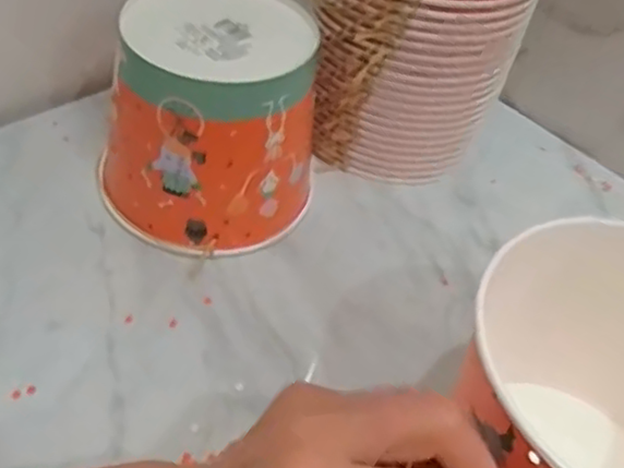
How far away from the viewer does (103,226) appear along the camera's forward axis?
1.617 feet

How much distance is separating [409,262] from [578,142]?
232mm

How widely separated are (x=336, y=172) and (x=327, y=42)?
10.9 cm

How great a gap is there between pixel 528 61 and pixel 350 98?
0.217 metres

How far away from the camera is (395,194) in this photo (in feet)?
1.853

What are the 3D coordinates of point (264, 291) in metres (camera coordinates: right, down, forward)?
(-0.033, 0.038, 0.480)

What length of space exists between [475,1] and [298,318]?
0.803ft

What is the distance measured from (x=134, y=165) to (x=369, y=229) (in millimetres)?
180

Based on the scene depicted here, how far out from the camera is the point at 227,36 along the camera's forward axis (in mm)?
457

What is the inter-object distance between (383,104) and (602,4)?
0.644 feet

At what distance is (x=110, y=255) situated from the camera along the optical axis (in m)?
0.479

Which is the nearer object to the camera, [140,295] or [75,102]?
[140,295]

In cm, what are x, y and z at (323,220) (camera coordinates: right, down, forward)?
(0.8, -1.0, 52.9)

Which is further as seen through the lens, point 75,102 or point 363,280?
point 75,102

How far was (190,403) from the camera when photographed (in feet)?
1.345

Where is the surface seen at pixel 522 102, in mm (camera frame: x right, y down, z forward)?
(194, -124, 669)

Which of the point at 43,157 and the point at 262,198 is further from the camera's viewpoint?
the point at 43,157

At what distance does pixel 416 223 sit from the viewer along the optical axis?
545 millimetres

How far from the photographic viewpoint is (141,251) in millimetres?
488

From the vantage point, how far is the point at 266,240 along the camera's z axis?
50.4 centimetres

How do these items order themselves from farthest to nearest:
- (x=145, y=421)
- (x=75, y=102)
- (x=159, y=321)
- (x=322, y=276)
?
(x=75, y=102) → (x=322, y=276) → (x=159, y=321) → (x=145, y=421)

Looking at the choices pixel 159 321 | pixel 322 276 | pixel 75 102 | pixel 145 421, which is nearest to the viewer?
pixel 145 421

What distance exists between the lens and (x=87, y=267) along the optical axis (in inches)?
18.33
